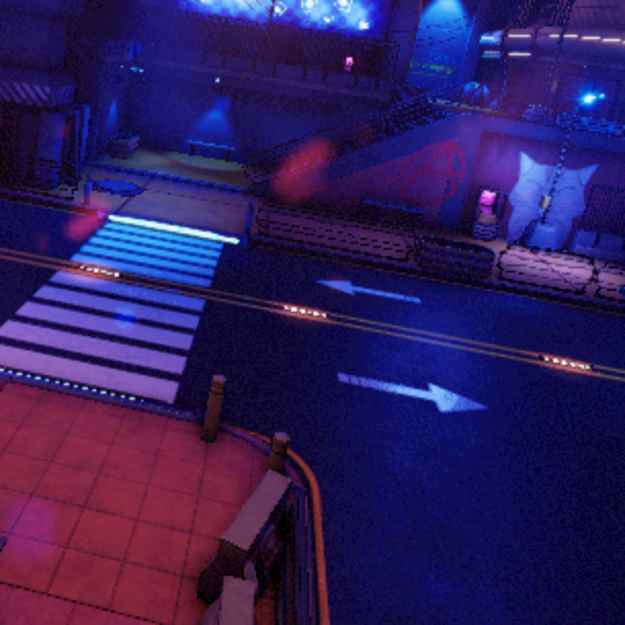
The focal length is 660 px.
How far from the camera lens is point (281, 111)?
104ft

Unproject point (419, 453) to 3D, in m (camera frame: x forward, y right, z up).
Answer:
(12.21, 1.65, -2.25)

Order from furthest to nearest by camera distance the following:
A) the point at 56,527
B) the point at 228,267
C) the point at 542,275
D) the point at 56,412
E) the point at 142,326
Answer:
the point at 542,275
the point at 228,267
the point at 142,326
the point at 56,412
the point at 56,527

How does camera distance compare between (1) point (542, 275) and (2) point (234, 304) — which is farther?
(1) point (542, 275)

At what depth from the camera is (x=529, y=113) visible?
26342 mm

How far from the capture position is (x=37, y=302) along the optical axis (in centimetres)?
1388

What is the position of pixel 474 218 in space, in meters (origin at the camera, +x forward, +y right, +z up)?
(27.40, 6.16, 3.92)

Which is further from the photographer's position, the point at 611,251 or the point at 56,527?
the point at 611,251

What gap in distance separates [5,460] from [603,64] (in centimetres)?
3139

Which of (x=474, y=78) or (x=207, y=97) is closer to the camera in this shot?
(x=207, y=97)

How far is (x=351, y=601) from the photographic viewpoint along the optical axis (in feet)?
28.9

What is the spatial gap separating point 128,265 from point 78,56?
43.6 ft

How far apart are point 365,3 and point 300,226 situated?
19.0 meters

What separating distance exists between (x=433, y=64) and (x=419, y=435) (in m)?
36.4

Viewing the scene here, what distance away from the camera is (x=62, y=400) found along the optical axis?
10499mm

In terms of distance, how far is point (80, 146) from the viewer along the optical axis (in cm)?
2395

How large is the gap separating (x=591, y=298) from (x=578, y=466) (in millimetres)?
10746

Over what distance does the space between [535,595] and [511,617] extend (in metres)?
0.66

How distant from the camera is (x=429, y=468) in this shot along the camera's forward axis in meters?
11.9

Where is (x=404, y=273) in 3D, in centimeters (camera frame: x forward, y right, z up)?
(2169, 273, 137)

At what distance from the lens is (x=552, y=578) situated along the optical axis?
10242 millimetres

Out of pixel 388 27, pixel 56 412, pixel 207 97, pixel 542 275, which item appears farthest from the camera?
pixel 388 27

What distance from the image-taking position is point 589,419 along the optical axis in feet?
49.4
